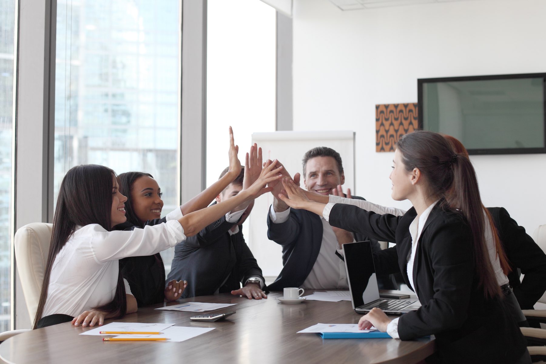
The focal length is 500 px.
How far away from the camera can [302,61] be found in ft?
17.1

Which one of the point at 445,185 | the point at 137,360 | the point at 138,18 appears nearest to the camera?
the point at 137,360

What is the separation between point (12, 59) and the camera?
2.79 m

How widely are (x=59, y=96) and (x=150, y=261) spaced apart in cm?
142

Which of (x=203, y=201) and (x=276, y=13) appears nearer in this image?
(x=203, y=201)

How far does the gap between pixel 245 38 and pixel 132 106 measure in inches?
62.4

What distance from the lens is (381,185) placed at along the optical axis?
195 inches

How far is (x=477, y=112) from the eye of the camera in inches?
185

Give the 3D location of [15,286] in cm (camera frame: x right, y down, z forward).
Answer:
(-145, 59, 280)

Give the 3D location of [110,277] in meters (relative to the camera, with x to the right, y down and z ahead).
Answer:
(-0.63, 0.37, 1.93)

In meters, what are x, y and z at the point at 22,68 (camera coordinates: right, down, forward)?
(-1.41, -0.64, 2.80)

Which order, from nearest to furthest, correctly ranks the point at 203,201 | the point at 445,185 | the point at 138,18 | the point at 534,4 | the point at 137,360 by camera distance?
1. the point at 137,360
2. the point at 445,185
3. the point at 203,201
4. the point at 138,18
5. the point at 534,4

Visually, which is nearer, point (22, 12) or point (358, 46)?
point (22, 12)

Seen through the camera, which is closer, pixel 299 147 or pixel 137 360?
pixel 137 360

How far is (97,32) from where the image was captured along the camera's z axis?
3.42 meters

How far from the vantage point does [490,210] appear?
228 centimetres

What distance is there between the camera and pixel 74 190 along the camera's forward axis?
194cm

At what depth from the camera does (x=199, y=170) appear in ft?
14.0

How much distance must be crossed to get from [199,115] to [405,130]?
206 cm

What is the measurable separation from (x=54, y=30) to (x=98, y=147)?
0.85 m

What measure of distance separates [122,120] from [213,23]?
4.43 ft

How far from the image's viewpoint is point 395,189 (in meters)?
1.73

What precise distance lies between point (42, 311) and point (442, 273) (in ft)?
4.71
